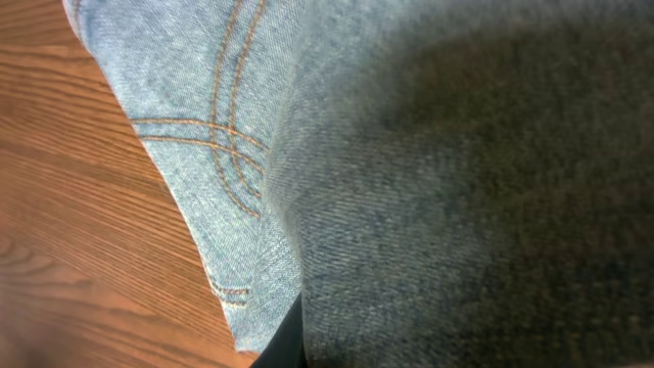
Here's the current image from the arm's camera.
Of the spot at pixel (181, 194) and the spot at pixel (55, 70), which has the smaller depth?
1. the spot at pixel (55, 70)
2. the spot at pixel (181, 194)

2

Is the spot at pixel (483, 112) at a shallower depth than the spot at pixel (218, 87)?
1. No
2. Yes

2

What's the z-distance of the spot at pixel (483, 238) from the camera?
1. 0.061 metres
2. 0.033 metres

1

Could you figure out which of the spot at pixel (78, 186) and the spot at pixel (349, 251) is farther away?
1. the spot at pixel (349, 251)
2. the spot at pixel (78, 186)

2

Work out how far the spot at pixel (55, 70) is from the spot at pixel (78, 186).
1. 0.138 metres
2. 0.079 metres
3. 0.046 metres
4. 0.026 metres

2

